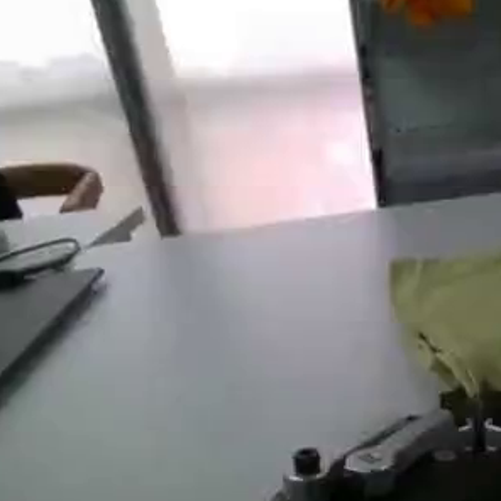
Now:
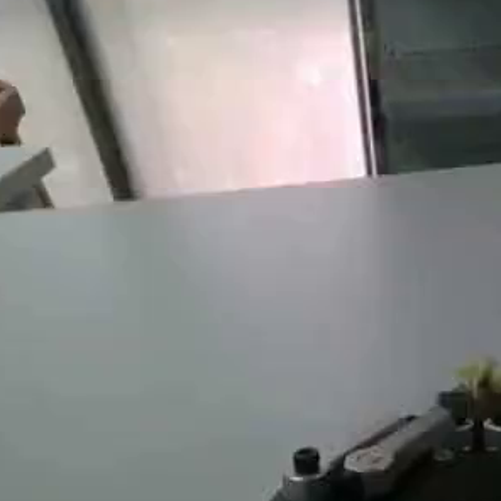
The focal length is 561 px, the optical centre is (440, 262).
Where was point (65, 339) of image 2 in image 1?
[180, 295]
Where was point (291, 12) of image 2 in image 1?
[316, 101]
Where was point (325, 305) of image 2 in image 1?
[329, 274]
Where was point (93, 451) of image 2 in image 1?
[206, 332]
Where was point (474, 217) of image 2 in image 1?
[428, 229]
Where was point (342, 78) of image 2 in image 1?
[359, 152]
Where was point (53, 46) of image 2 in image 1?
[123, 137]
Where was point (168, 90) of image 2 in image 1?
[214, 168]
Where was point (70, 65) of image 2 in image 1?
[136, 151]
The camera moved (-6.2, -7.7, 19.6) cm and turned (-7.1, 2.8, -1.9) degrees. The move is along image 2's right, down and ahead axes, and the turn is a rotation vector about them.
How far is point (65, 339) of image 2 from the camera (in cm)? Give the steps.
Same point in image 1: (180, 295)
Lens distortion: small
Without the rotation = (180, 295) rotated by (7.1, -2.8, 1.9) degrees = (146, 216)
Shift in y = 216 − 339 = -123 px
Pixels from centre = 216 − 262 = -46 px
Depth = (focal length × move down − pixels from centre × move ahead) ÷ shift = (561 × (-7.7) − (-46) × 19.6) ÷ (-123) = (-4319.7 − (-901.6)) ÷ (-123) = -3418.1 ÷ (-123) = 27.8 cm
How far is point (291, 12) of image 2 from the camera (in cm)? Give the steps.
Same point in image 1: (316, 101)
Lens distortion: small
Without the rotation = (316, 101) rotated by (7.1, -2.8, 1.9) degrees = (287, 15)
Shift in x = 287 − 291 = -4 px, too small to triangulate
Depth by eye ≈ 139.6 cm
